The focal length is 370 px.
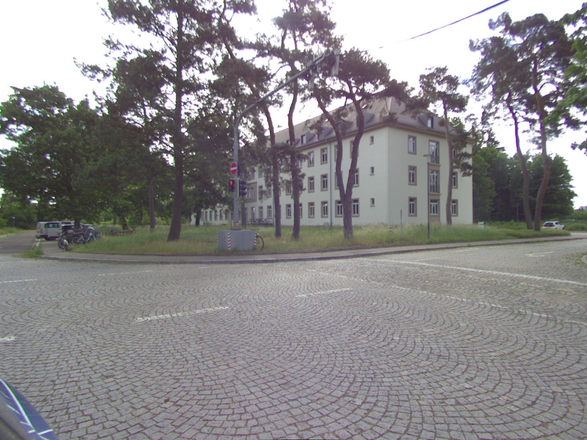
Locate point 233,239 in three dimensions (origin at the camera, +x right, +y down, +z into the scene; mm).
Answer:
(-2699, 888, 16819)

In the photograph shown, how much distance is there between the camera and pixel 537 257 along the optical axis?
1571 centimetres

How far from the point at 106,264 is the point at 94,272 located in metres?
3.00

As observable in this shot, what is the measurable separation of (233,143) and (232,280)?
1136 cm

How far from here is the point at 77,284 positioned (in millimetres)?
9577

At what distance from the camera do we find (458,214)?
46654mm

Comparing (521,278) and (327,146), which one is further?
(327,146)

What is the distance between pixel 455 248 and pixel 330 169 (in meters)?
28.3

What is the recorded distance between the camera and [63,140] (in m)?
29.1

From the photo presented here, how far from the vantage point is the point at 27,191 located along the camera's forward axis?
28.7 meters

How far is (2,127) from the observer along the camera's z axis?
28418mm

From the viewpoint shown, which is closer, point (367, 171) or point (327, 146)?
point (367, 171)

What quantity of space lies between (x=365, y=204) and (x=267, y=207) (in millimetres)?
23225

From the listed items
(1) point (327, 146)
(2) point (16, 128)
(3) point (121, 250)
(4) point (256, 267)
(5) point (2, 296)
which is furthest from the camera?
(1) point (327, 146)

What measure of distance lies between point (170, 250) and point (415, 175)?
106 ft

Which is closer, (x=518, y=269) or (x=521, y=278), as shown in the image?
(x=521, y=278)

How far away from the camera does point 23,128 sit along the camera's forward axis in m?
30.3

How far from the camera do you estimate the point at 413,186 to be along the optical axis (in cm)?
4174

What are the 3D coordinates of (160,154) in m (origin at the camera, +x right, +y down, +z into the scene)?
(-6.74, -3.23, 18.84)

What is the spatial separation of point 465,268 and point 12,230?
95.1m

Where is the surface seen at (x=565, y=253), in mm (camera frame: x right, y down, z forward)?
(13911, 1637, 18204)

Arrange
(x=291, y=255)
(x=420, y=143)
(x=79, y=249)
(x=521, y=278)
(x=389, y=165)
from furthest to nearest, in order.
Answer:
(x=420, y=143)
(x=389, y=165)
(x=79, y=249)
(x=291, y=255)
(x=521, y=278)

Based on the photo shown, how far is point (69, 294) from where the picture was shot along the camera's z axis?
8308 mm
